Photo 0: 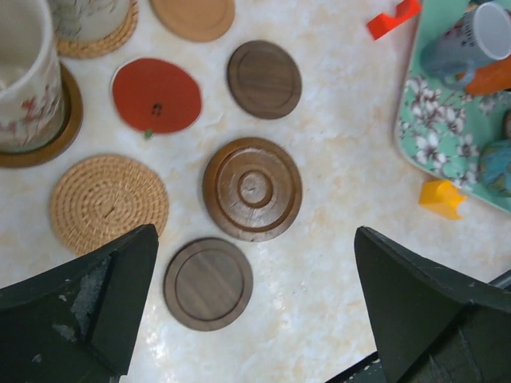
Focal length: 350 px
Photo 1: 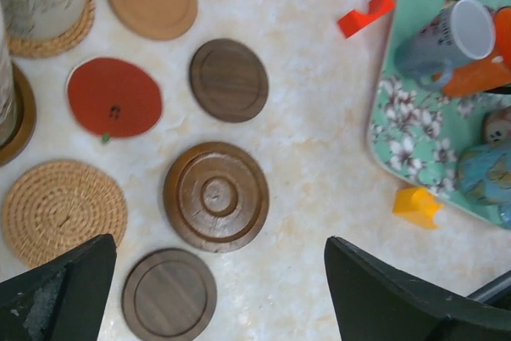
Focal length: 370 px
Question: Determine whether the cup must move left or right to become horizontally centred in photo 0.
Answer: left

